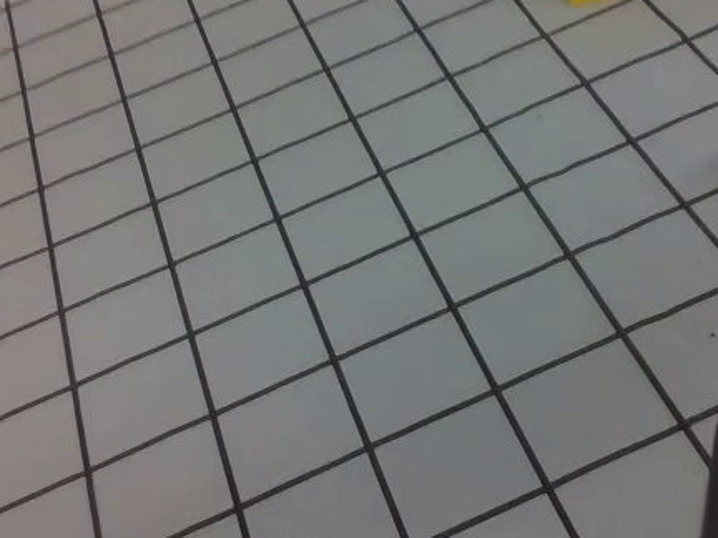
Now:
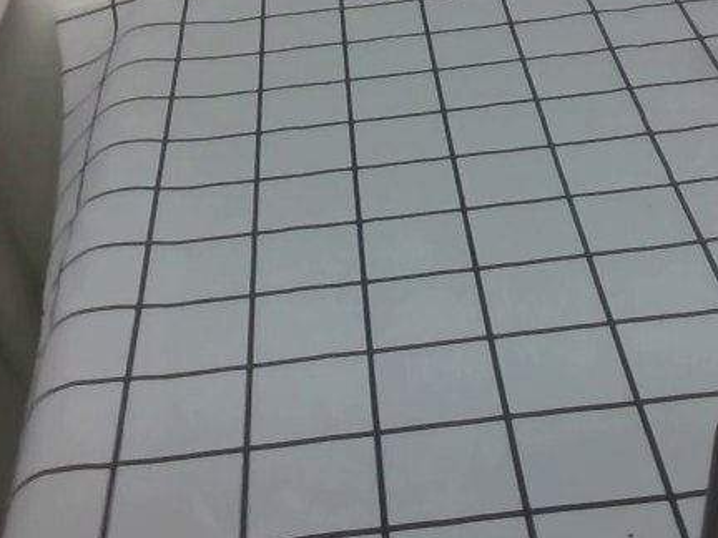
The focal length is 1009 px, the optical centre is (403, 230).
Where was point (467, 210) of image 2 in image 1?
[282, 218]
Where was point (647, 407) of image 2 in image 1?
[506, 393]
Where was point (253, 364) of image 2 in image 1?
[91, 468]
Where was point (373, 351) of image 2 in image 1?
[215, 413]
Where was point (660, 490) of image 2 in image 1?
[536, 483]
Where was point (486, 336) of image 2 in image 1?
[329, 360]
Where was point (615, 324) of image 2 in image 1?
[457, 308]
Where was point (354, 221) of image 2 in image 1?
[166, 265]
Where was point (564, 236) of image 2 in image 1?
[386, 220]
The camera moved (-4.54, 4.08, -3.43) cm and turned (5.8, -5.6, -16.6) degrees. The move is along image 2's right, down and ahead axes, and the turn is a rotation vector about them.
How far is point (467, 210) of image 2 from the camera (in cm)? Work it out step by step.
In image 1: (282, 218)
Lens distortion: small
Without the rotation = (282, 218) rotated by (-5.8, 5.6, 16.6) degrees = (373, 299)
Shift in x = 373 - 467 = -94 px
Pixels from centre = 373 - 403 = -30 px
Depth = (focal length × move right - pixels from centre × move ahead) / shift = (1009 × (-4.54) - (-30) × (-3.43)) / (-94) = (-4580.86 - 102.9) / (-94) = -4683.76 / (-94) = 49.8 cm
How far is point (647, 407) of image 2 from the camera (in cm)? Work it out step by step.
In image 1: (506, 393)
Lens distortion: small
Without the rotation = (506, 393) rotated by (-5.8, 5.6, 16.6) degrees = (541, 540)
Shift in y = 540 - 407 = 133 px
Pixels from centre = 540 - 230 = 310 px
Depth = (focal length × move down - pixels from centre × move ahead) / shift = (1009 × 4.08 - 310 × (-3.43)) / 133 = (4116.72 - (-1063.3)) / 133 = 5180.02 / 133 = 38.9 cm
